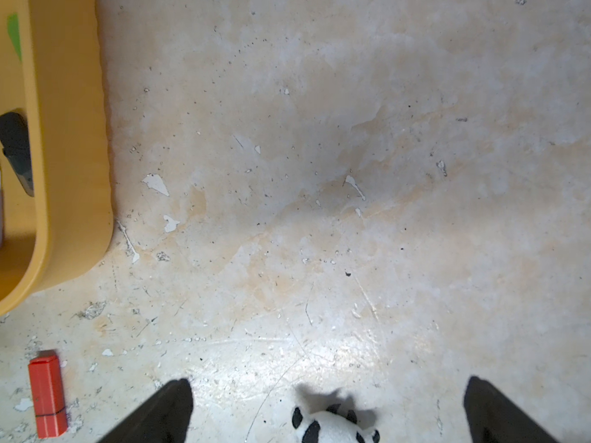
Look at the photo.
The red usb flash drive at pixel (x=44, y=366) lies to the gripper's left.
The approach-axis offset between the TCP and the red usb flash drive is 0.083 m.
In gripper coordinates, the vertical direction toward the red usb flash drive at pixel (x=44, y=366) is down.
